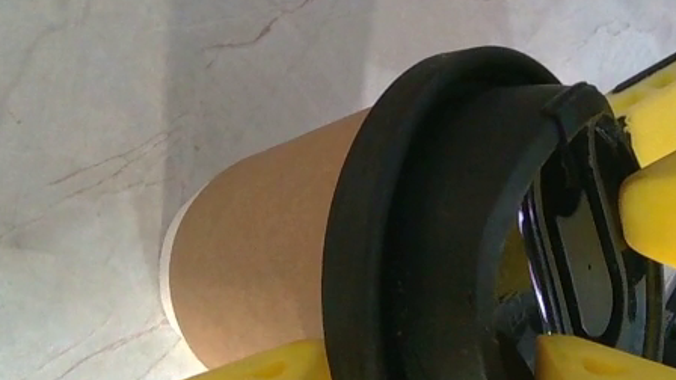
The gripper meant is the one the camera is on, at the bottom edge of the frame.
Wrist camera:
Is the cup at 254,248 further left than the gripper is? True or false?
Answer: true
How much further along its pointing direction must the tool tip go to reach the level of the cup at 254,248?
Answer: 1.2 inches or so.
